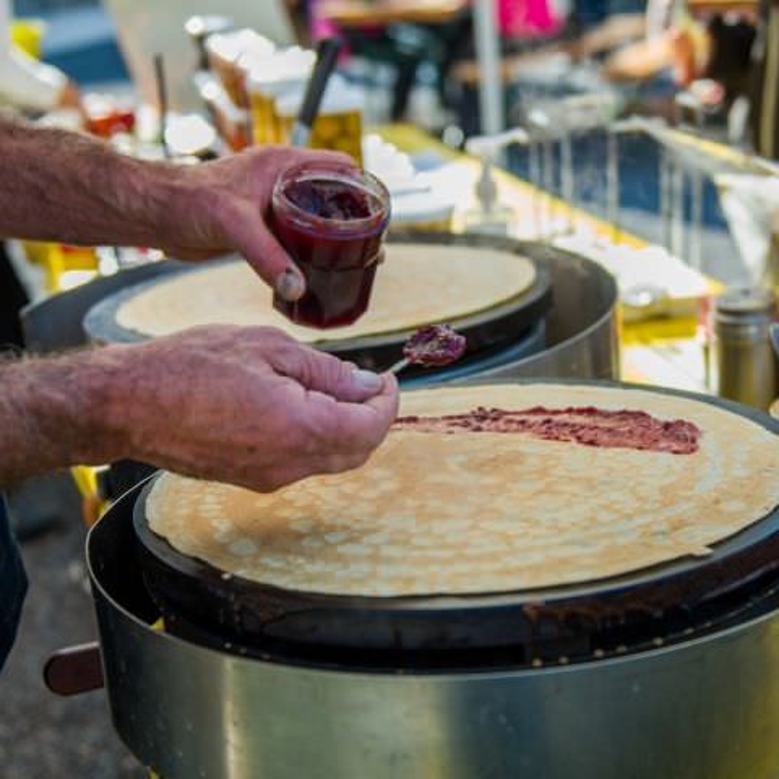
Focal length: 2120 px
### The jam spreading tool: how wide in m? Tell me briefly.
Around 0.03 m across.

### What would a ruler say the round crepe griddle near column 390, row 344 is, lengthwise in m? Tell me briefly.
Probably 0.37 m.

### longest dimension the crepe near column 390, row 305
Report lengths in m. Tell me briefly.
Approximately 0.36 m.

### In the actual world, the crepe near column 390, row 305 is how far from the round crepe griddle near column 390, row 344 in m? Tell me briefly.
Close to 0.13 m.

